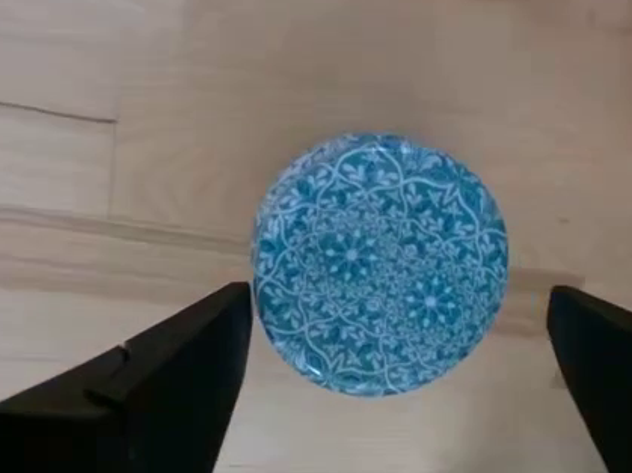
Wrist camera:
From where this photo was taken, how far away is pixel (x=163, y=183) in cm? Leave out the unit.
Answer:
13.6
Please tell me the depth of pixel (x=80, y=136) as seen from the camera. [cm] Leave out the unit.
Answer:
13.0
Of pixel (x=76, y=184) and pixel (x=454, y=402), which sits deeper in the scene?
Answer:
pixel (x=454, y=402)
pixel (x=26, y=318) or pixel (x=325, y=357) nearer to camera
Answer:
pixel (x=325, y=357)
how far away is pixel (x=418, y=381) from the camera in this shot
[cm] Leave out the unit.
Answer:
11.8
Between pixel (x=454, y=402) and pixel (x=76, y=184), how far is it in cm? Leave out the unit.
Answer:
14.0
